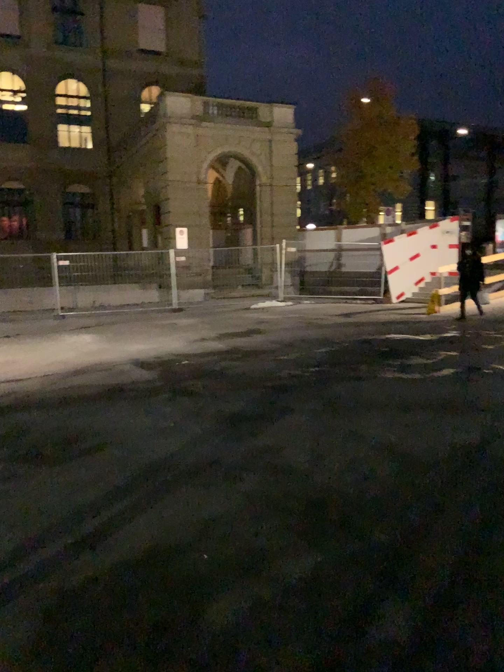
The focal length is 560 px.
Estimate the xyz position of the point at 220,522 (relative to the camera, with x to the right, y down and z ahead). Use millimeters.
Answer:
(-174, 1109, 3195)

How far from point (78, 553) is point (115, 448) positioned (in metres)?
1.60

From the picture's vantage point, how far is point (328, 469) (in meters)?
3.88

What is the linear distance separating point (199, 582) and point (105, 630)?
1.55 ft

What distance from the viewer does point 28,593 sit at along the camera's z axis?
2.58 meters

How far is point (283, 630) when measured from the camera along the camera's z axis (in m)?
2.26

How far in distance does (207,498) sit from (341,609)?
4.43 feet

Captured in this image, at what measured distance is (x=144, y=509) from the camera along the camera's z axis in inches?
134

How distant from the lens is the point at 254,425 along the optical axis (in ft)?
16.2

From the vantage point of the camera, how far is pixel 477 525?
301cm

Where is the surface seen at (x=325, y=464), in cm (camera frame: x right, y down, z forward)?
(53, 97, 397)

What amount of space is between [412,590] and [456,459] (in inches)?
65.1

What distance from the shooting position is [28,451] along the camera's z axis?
4.48 meters

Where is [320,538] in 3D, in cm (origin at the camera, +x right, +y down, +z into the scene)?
(37, 111, 296)

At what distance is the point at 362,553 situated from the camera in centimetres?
278

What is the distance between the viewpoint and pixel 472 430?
177 inches
